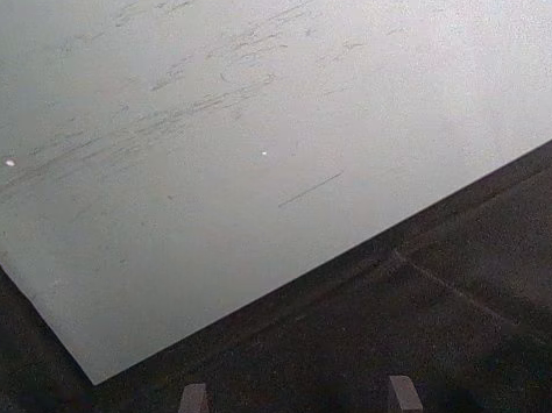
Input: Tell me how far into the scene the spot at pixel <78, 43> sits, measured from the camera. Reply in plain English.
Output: 59.2 cm or so.
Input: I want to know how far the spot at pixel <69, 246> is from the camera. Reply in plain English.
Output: It's roughly 65.9 cm from the lens.
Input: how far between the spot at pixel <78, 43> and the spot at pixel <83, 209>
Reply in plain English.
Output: It's about 22.3 cm.
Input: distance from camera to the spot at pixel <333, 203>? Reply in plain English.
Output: 78.3 cm.
